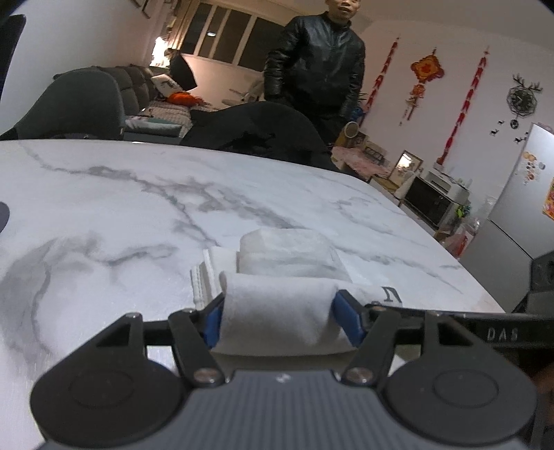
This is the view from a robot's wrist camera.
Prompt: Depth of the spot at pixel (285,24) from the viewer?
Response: 3.52 metres

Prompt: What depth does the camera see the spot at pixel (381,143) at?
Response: 2.83 metres

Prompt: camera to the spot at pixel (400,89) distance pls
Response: 2.50 metres

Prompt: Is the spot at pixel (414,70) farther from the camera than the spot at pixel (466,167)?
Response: yes

